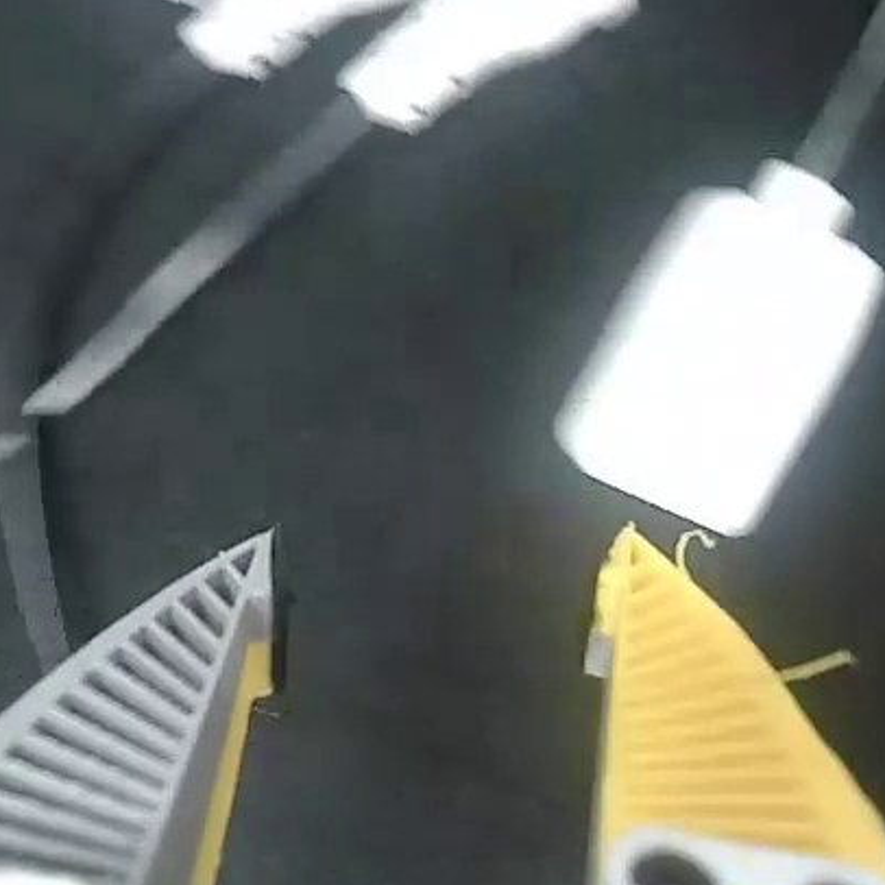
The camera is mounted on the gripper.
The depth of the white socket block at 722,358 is 14.2cm.
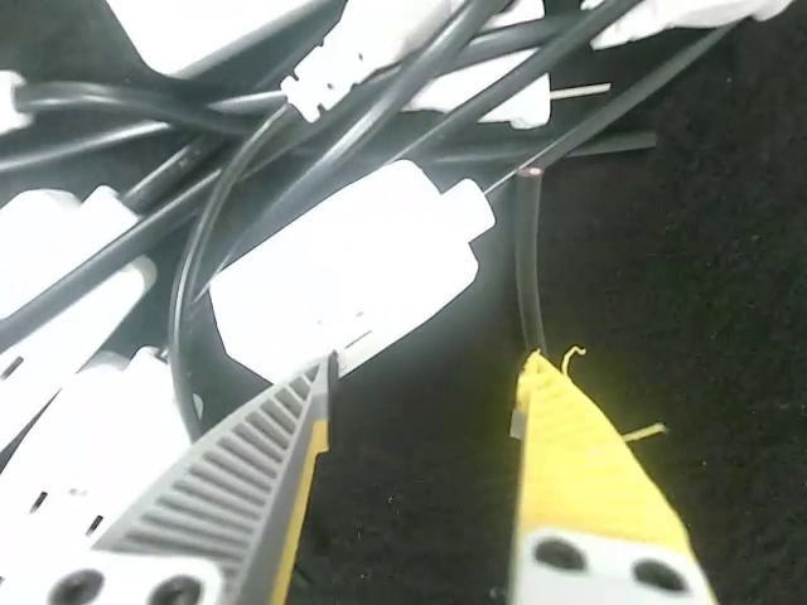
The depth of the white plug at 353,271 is 11.1cm.
